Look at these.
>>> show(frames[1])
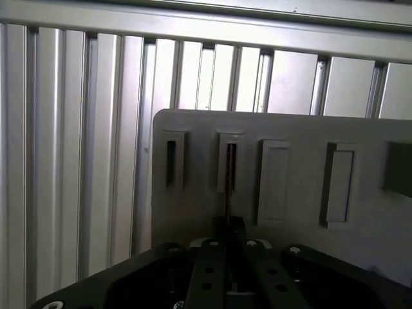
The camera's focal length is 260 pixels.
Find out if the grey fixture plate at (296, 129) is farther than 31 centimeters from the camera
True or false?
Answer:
false
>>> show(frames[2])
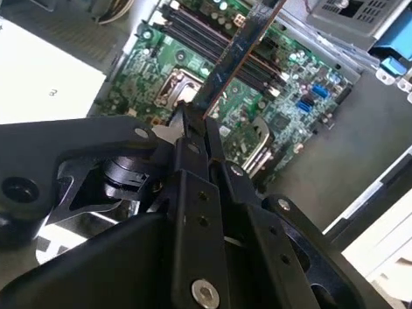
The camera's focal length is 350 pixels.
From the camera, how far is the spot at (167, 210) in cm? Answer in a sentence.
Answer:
The z-distance from the camera to the spot at (167, 210) is 9.0 centimeters.
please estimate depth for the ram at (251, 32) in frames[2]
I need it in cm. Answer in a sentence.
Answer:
The ram at (251, 32) in frames[2] has a depth from the camera of 15.7 centimeters.
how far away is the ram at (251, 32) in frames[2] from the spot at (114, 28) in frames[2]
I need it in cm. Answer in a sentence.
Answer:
A string stretched from the spot at (114, 28) in frames[2] to the ram at (251, 32) in frames[2] would measure 25.2 centimeters.
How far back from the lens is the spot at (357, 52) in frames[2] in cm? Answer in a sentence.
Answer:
Seen from the camera, the spot at (357, 52) in frames[2] lies at a depth of 29.0 centimeters.
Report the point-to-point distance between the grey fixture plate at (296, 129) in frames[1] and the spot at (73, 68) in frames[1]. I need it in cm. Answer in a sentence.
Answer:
The segment joining the grey fixture plate at (296, 129) in frames[1] and the spot at (73, 68) in frames[1] has a length of 15.6 centimeters.
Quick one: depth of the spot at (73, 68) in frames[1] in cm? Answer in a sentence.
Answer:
The distance from the camera to the spot at (73, 68) in frames[1] comes out to 17.2 centimeters.
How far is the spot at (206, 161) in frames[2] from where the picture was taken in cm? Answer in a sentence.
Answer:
The range from the camera to the spot at (206, 161) in frames[2] is 12.5 centimeters.
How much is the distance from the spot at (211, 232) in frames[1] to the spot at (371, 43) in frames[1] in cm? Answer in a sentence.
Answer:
The distance of the spot at (211, 232) in frames[1] from the spot at (371, 43) in frames[1] is about 16.8 centimeters.
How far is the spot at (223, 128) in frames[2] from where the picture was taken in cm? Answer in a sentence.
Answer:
The distance from the camera to the spot at (223, 128) in frames[2] comes out to 43.4 centimeters.
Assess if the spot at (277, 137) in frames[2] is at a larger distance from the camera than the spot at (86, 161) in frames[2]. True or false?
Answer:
true
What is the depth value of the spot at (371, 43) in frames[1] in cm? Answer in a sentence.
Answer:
The spot at (371, 43) in frames[1] is at a depth of 16.9 centimeters.
